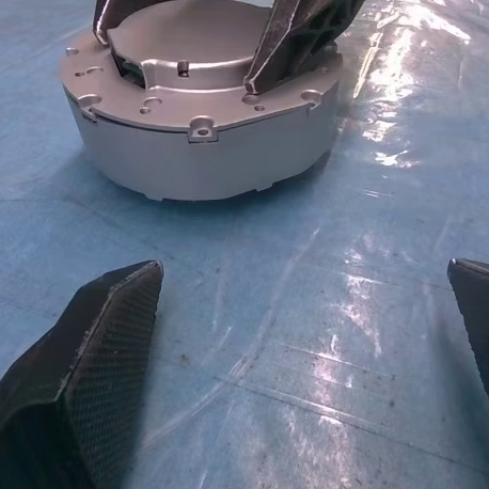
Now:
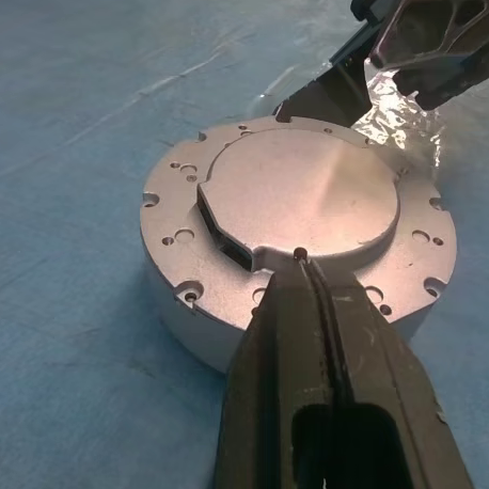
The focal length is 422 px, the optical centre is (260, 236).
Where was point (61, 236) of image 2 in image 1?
[19, 119]
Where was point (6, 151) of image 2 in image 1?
out of view
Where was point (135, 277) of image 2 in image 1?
[78, 142]
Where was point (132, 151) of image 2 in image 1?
hidden
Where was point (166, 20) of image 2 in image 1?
out of view
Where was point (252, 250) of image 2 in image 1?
[138, 69]
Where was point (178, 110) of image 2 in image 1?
hidden
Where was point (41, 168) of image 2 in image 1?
[7, 74]
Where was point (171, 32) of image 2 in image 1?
out of view
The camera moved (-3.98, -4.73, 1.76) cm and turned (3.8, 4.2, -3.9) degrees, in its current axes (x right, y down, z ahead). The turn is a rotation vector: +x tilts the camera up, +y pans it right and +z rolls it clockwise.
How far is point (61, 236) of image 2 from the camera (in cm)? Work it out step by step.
Match in image 1: (19, 119)
Lens distortion: small
Without the rotation = (19, 119) rotated by (-3.8, -4.2, 3.9) degrees = (-11, 127)
Disparity in y = 127 - 236 = -109 px
Pixels from centre = 127 - 236 = -109 px
Depth = (focal length * move down - pixels from centre * move ahead) / disparity = (422 * (-4.73) - (-109) * 1.76) / (-109) = (-1996.06 - (-191.84)) / (-109) = -1804.22 / (-109) = 16.6 cm
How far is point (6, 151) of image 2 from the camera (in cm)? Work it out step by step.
Match in image 1: out of view, so can't triangulate
Depth ~ 19.9 cm
